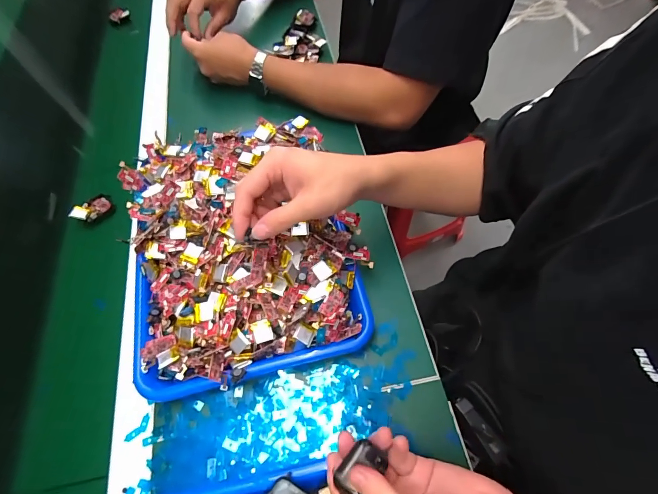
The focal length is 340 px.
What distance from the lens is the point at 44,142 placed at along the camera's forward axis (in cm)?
103.6

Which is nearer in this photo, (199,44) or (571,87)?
(571,87)

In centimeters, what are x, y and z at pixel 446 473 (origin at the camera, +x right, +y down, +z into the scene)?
(8.9, 17.2, 25.6)

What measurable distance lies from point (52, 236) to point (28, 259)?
0.328ft

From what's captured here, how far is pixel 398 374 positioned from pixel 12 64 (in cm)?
120.5

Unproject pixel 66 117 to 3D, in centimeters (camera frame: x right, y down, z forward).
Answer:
(-80.7, -39.8, 103.4)

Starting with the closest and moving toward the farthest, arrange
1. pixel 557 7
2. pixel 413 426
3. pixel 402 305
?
pixel 413 426 < pixel 402 305 < pixel 557 7

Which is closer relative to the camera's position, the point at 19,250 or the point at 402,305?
the point at 402,305

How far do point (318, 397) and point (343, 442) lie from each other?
0.334 ft

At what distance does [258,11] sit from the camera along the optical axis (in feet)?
2.236

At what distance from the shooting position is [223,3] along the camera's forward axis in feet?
1.903

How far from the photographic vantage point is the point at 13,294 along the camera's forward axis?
1.022 metres

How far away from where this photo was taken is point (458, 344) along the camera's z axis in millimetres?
482

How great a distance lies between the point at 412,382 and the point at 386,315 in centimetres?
7.4

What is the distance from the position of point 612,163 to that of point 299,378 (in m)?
0.330

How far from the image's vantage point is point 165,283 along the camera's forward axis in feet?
1.197

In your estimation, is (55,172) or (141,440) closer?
(141,440)

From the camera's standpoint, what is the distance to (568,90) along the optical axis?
0.287 m

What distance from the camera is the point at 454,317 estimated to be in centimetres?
51.2

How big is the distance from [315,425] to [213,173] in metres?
0.289

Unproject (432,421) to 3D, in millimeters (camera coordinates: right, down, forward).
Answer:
(103, 172, 333)

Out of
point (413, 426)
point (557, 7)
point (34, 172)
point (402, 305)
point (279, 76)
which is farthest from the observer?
point (557, 7)

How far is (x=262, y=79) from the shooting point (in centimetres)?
52.5
